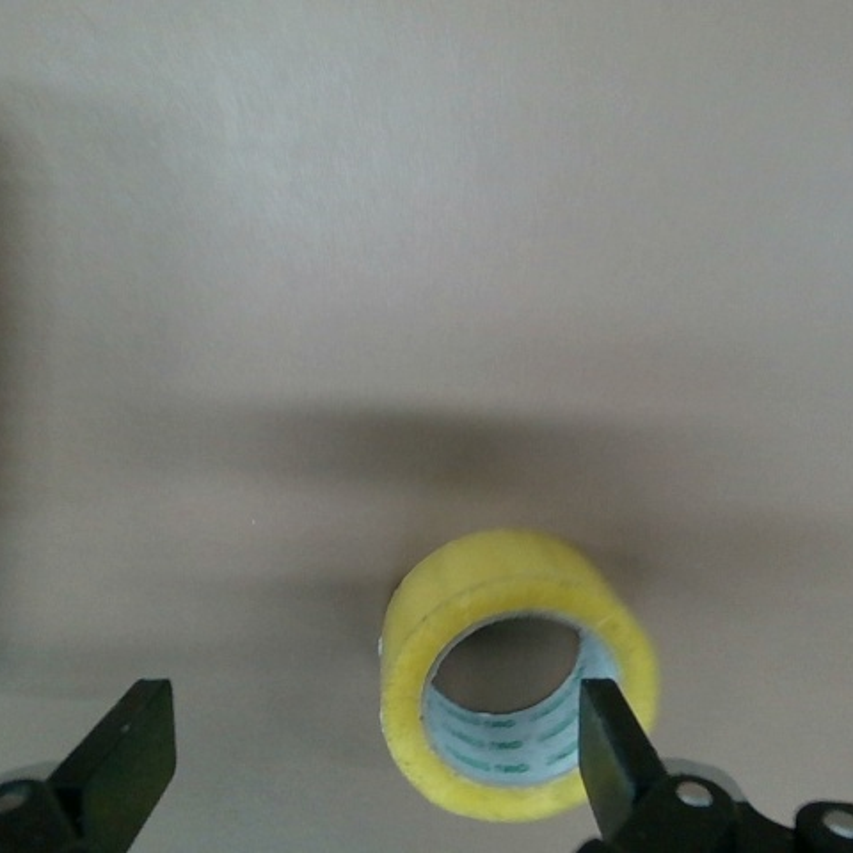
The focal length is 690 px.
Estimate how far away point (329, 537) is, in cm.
29.0
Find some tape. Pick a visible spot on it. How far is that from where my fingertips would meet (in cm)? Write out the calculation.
Where the fingertips would meet: pixel (378, 694), depth ≈ 16.4 cm
Tape: pixel (484, 765), depth ≈ 28.0 cm
Forward = object depth - fingertip depth = 28.0 - 16.4 = 11.6 cm
Right of the fingertips ≈ 3.6 cm
Down from the fingertips ≈ 7.3 cm
Distance = √(forward² + right² + down²) = √(11.6² + 3.6² + 7.3²) = 14.2 cm
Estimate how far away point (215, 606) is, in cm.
29.3
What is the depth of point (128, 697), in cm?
13.9
